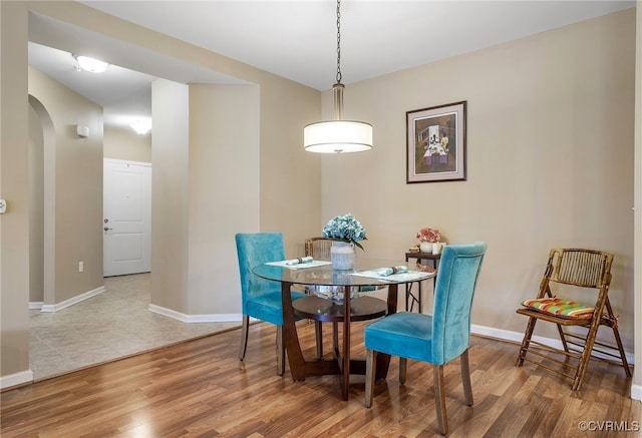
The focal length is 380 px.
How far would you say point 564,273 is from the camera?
300 centimetres

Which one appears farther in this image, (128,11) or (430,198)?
(430,198)

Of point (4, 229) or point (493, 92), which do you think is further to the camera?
point (493, 92)

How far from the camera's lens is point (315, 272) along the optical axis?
8.19 ft

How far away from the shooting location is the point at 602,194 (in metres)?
2.90

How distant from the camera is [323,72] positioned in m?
4.06

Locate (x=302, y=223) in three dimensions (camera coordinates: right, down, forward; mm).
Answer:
(-216, 47, 4477)

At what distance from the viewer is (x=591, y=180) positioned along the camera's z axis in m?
2.95

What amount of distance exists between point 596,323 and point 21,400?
354 cm

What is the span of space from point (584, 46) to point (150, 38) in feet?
11.2

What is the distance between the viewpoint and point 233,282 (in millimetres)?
4016

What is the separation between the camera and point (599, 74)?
292 cm

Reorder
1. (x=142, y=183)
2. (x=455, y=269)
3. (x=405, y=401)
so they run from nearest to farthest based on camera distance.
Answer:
1. (x=455, y=269)
2. (x=405, y=401)
3. (x=142, y=183)

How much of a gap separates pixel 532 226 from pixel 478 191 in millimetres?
531

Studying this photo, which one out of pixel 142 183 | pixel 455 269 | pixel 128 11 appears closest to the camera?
pixel 455 269

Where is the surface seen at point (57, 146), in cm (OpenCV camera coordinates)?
(-303, -83, 442)

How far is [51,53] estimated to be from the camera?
372 centimetres

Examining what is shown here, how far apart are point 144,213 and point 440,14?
631 centimetres

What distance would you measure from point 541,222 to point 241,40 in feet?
9.72

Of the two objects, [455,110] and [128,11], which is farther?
[455,110]

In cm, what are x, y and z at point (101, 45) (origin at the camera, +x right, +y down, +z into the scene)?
(-170, -135, 299)

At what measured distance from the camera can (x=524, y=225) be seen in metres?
3.27

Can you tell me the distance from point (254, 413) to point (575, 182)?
9.43 ft
